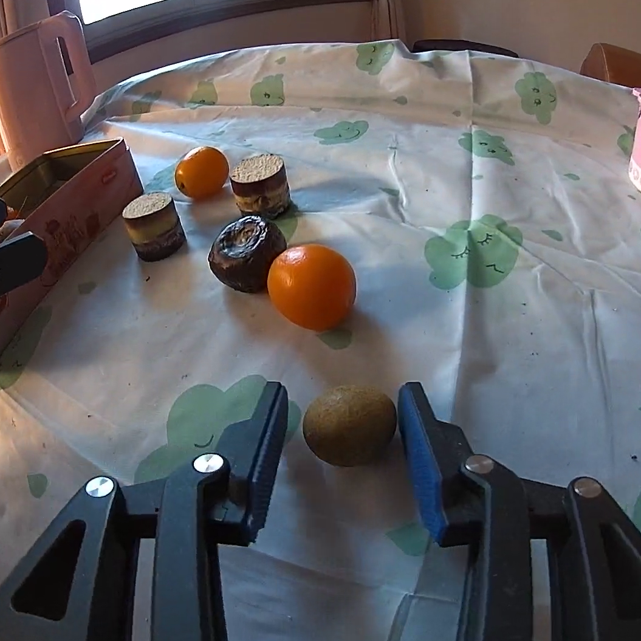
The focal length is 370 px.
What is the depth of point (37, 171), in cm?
27.2
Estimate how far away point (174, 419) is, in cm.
12.8
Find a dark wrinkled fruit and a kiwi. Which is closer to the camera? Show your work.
Dark wrinkled fruit: pixel (245, 248), depth ≈ 16.4 cm
Kiwi: pixel (350, 423), depth ≈ 10.2 cm
Depths: 10.2 < 16.4
Answer: kiwi
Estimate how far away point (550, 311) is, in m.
0.152
